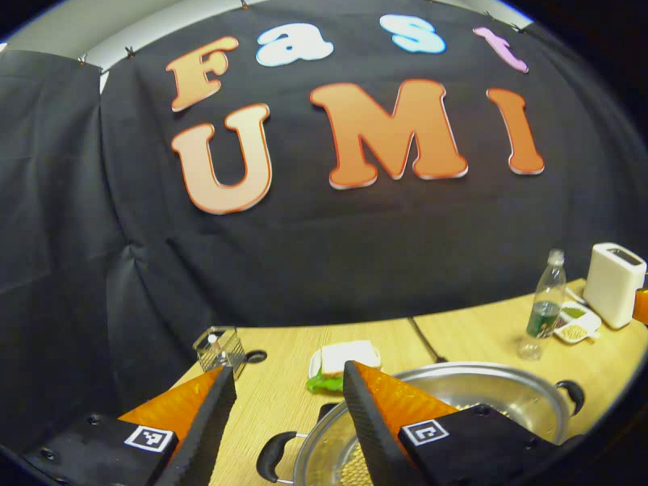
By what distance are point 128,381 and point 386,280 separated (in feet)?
2.704

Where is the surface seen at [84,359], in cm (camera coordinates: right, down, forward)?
(-63.0, 36.5, 39.7)

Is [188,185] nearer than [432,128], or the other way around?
[432,128]

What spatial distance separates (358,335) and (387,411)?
0.542 metres

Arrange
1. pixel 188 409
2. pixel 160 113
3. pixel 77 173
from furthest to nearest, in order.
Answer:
1. pixel 160 113
2. pixel 77 173
3. pixel 188 409

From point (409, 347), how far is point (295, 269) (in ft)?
1.233

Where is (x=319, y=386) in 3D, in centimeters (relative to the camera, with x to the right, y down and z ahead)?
(0.3, 27.8, 38.3)

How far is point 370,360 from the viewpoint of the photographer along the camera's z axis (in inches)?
17.03

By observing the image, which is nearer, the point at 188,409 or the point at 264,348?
the point at 188,409

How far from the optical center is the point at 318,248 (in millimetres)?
669

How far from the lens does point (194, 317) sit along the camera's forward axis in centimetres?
75.2

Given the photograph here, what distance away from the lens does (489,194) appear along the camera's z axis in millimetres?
555

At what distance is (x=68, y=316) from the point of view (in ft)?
1.318

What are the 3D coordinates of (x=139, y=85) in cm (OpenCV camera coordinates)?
(-66.1, -71.9, 61.8)

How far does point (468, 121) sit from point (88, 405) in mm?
1358

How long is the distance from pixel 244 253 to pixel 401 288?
1.478 ft

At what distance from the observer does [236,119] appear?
0.593 m

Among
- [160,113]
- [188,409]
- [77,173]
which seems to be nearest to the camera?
[188,409]

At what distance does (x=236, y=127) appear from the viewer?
59.5 centimetres

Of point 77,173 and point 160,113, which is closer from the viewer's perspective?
point 77,173

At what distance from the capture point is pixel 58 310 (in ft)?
1.235

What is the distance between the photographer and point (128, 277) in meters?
0.611

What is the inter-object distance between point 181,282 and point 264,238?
34.4 centimetres
